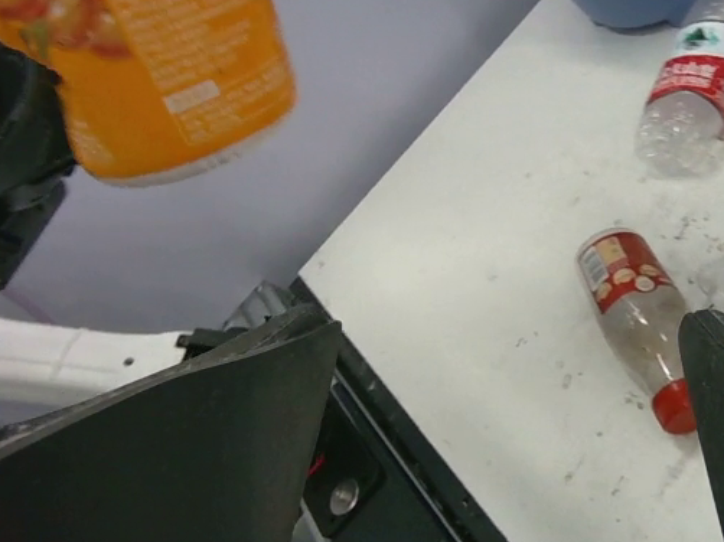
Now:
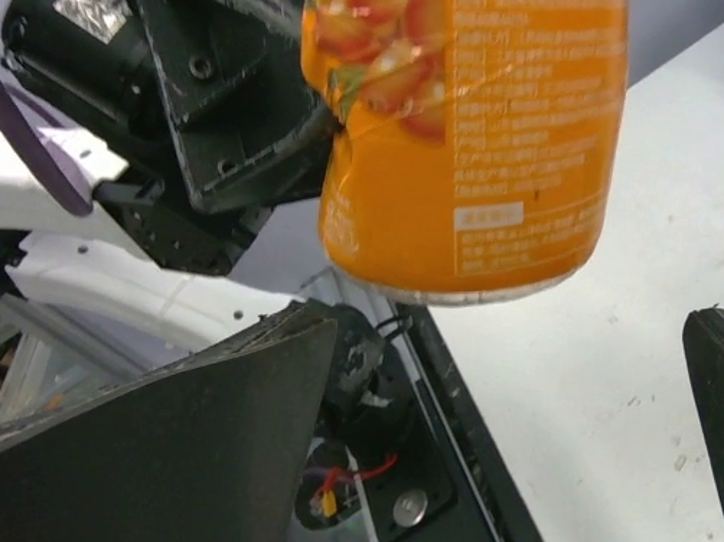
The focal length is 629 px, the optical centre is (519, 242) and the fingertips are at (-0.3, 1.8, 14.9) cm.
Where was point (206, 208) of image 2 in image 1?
out of view
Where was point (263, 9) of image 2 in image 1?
out of view
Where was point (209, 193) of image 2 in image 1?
out of view
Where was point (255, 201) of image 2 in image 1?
[20, 181]
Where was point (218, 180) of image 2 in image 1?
out of view
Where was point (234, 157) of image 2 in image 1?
out of view
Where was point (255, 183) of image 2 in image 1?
[12, 158]
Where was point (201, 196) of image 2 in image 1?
out of view
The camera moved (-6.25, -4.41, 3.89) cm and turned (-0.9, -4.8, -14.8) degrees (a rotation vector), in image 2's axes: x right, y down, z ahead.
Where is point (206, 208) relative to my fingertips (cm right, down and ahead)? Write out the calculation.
Match in image 1: out of view, so can't triangulate
Depth by eye ≈ 17.4 cm
Right of the camera = (x − centre x) × depth ÷ focal length = (206 − 519) × 17.4 ÷ 629 = -8.7 cm
Down from the camera = (y − centre y) × depth ÷ focal length = (208 − 242) × 17.4 ÷ 629 = -0.9 cm
From the fingertips = (right, down, depth) − fingertips = (-8.7, -0.9, 17.4) − (-0.3, 1.8, 14.9) = (-8.4, -2.7, 2.5) cm
Is that point where the fingertips would close? no
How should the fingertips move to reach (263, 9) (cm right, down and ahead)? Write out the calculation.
Match in image 1: out of view, so can't triangulate
Depth by eye ≈ 14.1 cm
Right of the camera = (x − centre x) × depth ÷ focal length = (263 − 519) × 14.1 ÷ 629 = -5.7 cm
Down from the camera = (y − centre y) × depth ÷ focal length = (9 − 242) × 14.1 ÷ 629 = -5.2 cm
From the fingertips = (right, down, depth) − fingertips = (-5.7, -5.2, 14.1) − (-0.3, 1.8, 14.9) = (-5.4, -7.0, -0.8) cm
Is that point where the fingertips would close? no
